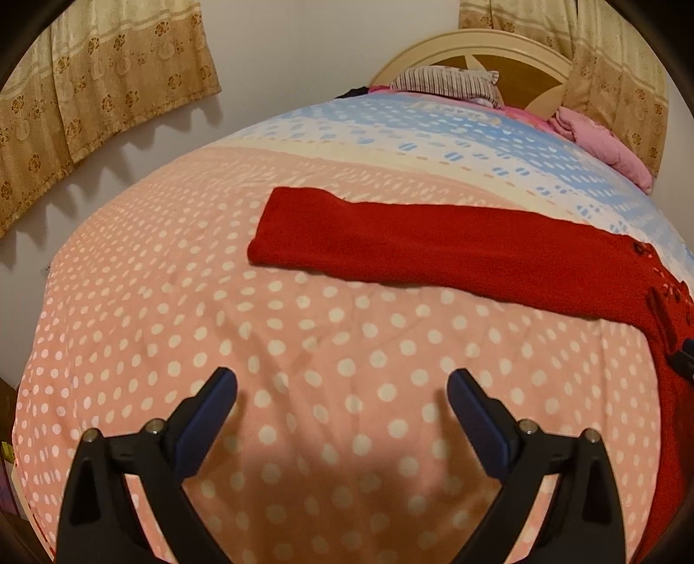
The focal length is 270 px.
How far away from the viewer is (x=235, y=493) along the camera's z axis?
0.293 ft

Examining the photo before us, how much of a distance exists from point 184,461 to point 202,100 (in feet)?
5.152

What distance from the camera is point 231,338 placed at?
0.145m

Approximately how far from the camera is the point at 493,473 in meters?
0.060

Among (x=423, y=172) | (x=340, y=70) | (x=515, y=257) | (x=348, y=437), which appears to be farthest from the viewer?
(x=340, y=70)

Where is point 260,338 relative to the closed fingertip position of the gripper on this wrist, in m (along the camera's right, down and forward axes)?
(-0.044, -0.011, 0.012)

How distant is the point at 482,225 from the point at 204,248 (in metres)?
0.241

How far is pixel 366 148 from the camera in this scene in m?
0.346

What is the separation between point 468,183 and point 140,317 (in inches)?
13.85

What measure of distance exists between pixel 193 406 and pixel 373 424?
77 millimetres

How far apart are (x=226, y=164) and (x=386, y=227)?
0.290 metres

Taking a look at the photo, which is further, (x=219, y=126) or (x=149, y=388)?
(x=219, y=126)

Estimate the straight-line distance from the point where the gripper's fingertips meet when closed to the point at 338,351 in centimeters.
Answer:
0.9

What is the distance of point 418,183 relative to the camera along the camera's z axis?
26.3cm

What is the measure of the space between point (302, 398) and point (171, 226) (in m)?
0.234

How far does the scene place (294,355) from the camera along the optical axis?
135mm

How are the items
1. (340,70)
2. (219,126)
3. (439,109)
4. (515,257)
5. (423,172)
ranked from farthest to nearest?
(340,70) > (219,126) > (439,109) > (423,172) > (515,257)

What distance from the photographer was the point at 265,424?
0.113m

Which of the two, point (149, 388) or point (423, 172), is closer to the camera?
point (149, 388)

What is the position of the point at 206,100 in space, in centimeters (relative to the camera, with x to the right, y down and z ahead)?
(-70.7, -104.2, 99.7)

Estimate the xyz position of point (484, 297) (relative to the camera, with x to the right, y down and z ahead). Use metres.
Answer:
(0.097, 0.001, 0.158)

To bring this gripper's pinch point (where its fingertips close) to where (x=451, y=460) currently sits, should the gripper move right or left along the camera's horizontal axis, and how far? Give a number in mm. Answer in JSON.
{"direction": "right", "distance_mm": 51}

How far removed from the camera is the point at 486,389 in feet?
0.381

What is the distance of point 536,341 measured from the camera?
0.130 m

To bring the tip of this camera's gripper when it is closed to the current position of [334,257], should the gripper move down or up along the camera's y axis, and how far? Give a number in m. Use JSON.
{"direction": "up", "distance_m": 0.061}

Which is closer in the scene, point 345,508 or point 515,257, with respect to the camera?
point 345,508

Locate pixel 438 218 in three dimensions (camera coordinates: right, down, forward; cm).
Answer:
(8.5, -6.7, 20.9)
